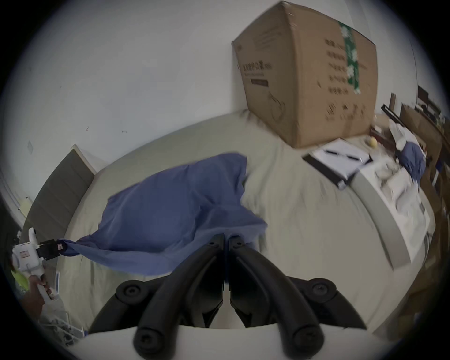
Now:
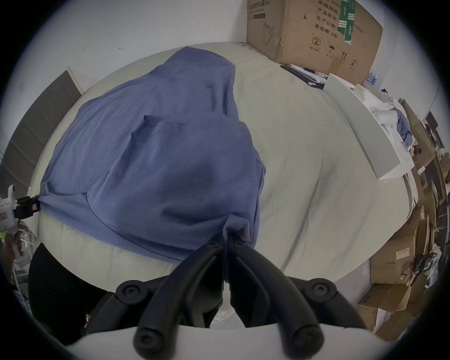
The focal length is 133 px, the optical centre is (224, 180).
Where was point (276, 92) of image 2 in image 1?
[315, 233]
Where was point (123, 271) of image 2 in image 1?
out of view
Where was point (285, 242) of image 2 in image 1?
out of view
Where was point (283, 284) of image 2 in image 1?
on the gripper
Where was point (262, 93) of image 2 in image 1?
[303, 243]
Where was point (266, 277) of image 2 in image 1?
on the gripper
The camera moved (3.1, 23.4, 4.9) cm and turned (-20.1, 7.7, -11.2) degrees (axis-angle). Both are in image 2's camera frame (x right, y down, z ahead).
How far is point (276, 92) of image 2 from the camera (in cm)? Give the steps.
Same point in image 1: (315, 233)
Lens distortion: too large to triangulate
Depth ≈ 22.1 cm
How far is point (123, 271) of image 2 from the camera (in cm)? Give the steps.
Same point in image 1: out of view, so can't triangulate
Depth ≈ 10.4 cm
